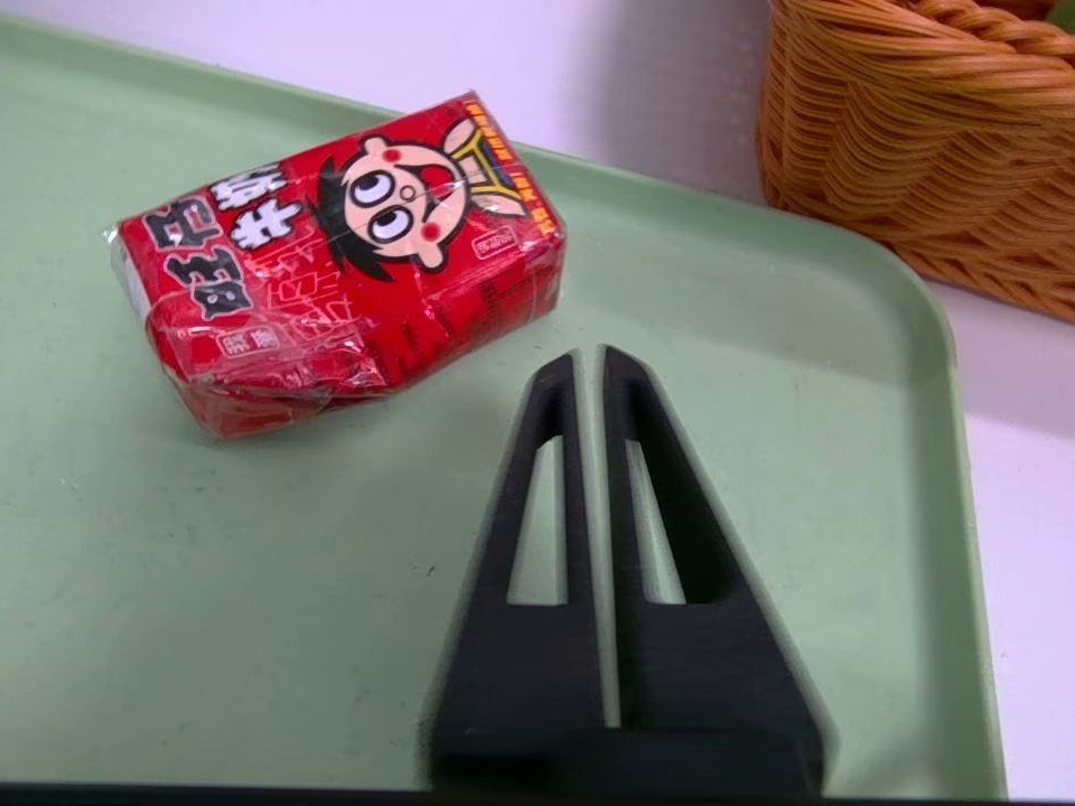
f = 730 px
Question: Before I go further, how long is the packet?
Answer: Around 8.8 cm, longest side.

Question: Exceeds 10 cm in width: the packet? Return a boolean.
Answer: false

